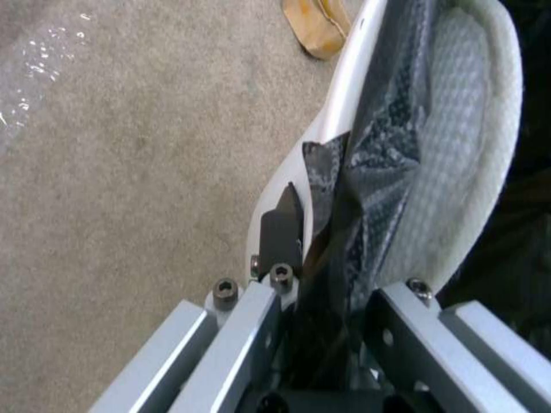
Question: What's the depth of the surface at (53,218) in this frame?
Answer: 31.4 cm

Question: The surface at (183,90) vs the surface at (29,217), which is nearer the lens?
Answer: The surface at (29,217)

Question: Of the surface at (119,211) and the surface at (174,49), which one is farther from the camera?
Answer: The surface at (174,49)

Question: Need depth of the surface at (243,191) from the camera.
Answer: 44.8 cm

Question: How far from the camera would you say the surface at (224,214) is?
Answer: 42.1 cm

